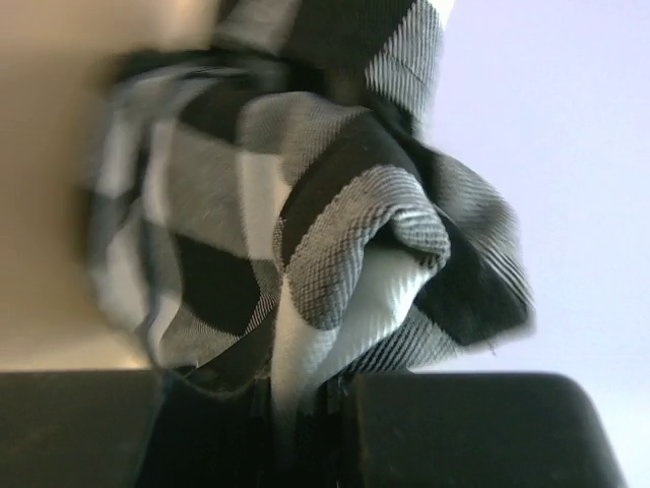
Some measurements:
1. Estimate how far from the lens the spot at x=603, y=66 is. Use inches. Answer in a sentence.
The camera is 12.4 inches from the spot at x=603, y=66.
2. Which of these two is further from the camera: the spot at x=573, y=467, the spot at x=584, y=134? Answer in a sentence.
The spot at x=584, y=134 is the farther one.
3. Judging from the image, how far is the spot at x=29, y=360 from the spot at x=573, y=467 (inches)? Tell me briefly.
9.8 inches or so.
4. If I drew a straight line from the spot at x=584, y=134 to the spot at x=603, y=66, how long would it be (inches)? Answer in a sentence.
I get 2.1 inches.
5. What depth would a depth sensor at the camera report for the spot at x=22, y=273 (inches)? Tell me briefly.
Close to 7.6 inches.
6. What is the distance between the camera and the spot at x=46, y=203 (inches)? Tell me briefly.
Somewhere near 7.7 inches.
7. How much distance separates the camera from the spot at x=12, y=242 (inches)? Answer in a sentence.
It's 7.2 inches away.
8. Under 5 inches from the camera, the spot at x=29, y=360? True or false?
false
